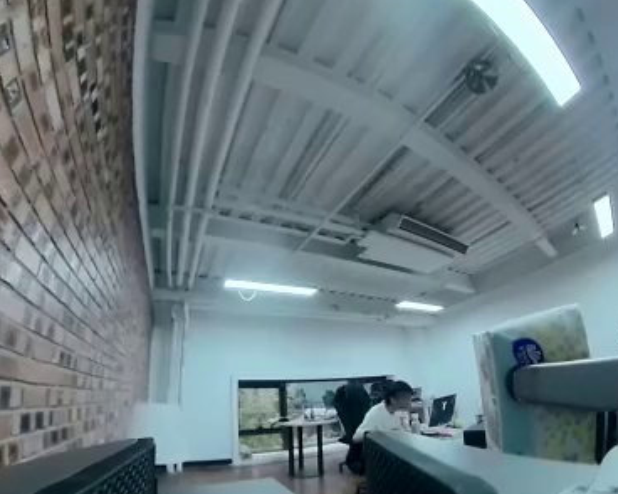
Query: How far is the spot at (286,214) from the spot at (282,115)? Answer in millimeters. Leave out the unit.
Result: 938
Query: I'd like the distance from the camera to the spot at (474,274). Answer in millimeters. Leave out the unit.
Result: 4597
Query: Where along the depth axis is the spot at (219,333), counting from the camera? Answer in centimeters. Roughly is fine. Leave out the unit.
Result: 359
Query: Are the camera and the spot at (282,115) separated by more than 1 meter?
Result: yep
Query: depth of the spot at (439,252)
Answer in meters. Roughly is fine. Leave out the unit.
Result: 3.15
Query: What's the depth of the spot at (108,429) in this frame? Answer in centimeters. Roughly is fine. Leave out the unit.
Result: 85
